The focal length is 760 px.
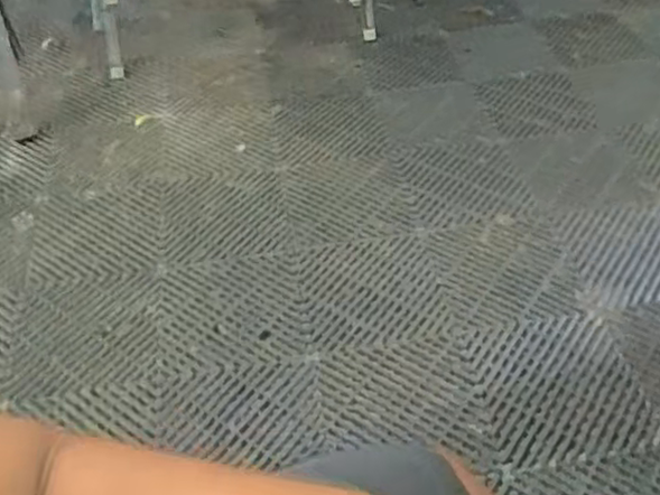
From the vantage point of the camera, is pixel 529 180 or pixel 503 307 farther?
pixel 529 180

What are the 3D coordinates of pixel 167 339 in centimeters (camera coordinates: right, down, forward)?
(-22.3, 12.4, 107.1)

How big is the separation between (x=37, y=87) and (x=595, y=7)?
4.339 ft

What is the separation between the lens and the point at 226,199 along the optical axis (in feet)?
4.177

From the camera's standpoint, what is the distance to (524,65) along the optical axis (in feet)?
4.959

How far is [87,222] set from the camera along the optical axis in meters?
1.247

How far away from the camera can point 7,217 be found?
1246 mm

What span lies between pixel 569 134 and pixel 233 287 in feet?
2.206

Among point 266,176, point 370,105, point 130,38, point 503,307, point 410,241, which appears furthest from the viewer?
point 130,38

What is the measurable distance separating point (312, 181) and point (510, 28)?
0.642 meters

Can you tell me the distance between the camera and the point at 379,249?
117.7 centimetres

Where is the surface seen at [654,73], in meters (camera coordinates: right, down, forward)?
(0.650, -0.349, 1.486)

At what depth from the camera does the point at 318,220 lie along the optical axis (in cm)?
123.4

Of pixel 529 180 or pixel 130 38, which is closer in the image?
pixel 529 180

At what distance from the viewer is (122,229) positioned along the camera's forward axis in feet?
4.046

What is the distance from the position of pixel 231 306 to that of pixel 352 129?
0.453 metres

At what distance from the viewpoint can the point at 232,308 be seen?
1108 millimetres

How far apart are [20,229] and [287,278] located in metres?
0.445

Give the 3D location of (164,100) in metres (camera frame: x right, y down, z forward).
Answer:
(-0.327, -0.292, 1.483)

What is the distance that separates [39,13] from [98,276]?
3.191 ft

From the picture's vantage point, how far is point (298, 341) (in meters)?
1.067

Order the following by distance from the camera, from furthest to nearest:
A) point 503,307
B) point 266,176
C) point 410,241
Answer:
point 266,176 → point 410,241 → point 503,307

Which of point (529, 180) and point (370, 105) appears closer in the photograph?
point (529, 180)
